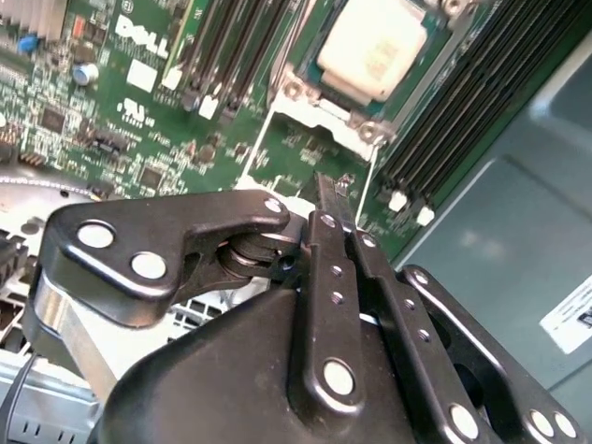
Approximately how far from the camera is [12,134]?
0.203 metres

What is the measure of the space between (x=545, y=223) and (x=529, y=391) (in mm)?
98

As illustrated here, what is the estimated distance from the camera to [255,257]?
0.110 metres

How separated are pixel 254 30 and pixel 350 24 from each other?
0.046 m

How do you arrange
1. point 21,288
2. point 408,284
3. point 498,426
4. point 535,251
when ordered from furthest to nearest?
point 21,288 → point 535,251 → point 408,284 → point 498,426

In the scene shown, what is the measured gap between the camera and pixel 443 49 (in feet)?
0.601

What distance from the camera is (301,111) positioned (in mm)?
189

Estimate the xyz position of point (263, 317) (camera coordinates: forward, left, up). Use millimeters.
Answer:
(75, 7, -19)

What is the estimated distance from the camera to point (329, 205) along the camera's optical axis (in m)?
0.138

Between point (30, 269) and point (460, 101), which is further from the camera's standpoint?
point (30, 269)

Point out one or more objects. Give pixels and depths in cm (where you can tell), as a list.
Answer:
- cpu cover (373,46): 17.6 cm
- thin wire lever (259,139)

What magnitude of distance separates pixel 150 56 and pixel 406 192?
154mm

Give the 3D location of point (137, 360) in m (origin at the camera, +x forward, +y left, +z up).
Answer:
(0.064, 0.027, -0.024)

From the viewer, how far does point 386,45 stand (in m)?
0.176

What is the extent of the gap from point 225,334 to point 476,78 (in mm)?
189

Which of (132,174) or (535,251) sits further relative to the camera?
(132,174)

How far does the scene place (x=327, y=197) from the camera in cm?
14.3

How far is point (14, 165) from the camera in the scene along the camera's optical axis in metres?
0.229
